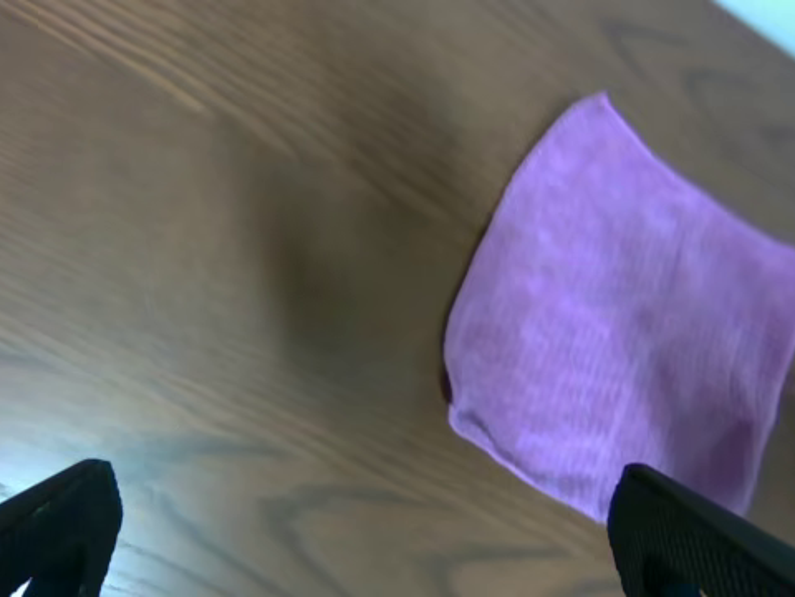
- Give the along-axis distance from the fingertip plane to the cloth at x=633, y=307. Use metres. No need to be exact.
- about 0.31 metres
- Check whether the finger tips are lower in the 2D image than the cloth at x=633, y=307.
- yes
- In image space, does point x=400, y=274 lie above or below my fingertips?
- above
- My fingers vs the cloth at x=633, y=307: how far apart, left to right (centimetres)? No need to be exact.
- right by 22 centimetres
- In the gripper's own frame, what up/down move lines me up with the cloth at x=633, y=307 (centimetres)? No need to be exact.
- down by 12 centimetres
